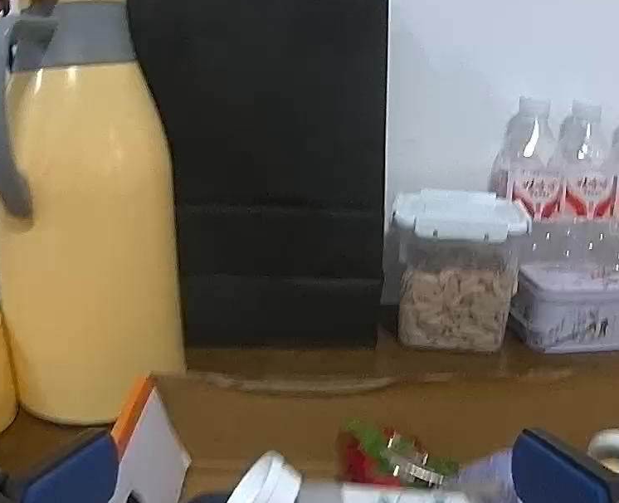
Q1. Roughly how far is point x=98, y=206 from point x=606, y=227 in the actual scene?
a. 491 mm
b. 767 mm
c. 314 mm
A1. a.

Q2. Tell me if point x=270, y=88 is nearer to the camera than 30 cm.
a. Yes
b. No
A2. b.

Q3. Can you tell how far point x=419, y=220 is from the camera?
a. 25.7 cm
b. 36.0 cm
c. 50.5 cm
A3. c.

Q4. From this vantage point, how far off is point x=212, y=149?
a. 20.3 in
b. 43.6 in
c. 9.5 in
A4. a.

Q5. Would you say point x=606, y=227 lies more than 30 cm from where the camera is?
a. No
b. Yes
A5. b.

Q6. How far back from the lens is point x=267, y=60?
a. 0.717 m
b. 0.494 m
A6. b.

